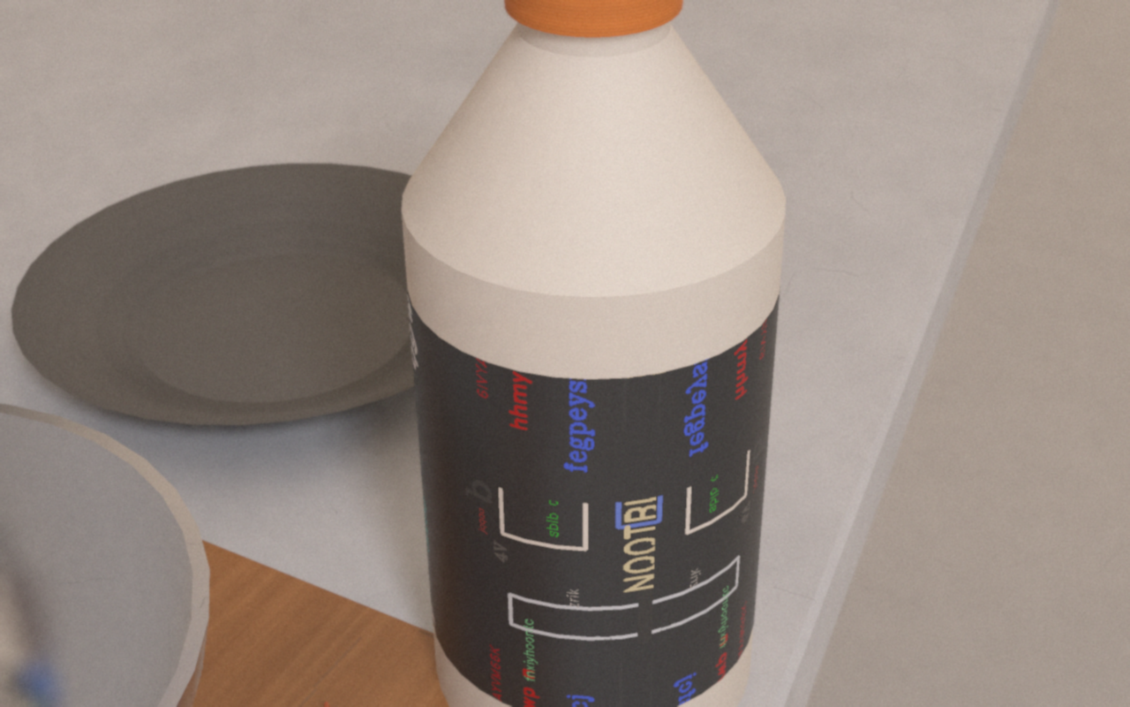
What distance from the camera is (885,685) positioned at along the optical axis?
1.20 meters

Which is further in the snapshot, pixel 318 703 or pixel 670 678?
pixel 318 703

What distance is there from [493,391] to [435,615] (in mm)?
73

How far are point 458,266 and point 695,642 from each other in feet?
0.31

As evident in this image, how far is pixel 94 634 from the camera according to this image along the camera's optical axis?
0.32m

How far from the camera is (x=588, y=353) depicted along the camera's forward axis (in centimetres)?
26.2

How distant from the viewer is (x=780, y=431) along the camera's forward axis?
1.360ft

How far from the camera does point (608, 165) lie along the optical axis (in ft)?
0.84

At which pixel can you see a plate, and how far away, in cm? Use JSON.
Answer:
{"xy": [229, 297], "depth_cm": 46.6}

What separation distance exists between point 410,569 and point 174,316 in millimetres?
131

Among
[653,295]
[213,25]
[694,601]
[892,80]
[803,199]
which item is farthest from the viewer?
[213,25]

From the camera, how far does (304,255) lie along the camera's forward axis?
1.592ft

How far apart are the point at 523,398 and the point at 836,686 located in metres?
0.99

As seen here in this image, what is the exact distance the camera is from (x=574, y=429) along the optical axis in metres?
0.27

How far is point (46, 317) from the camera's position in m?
0.43

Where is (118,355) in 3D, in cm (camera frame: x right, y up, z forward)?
(-12.3, -0.1, 43.4)

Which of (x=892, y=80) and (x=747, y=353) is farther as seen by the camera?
(x=892, y=80)

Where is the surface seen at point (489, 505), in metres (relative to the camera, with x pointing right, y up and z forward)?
(-0.014, -0.028, 0.287)
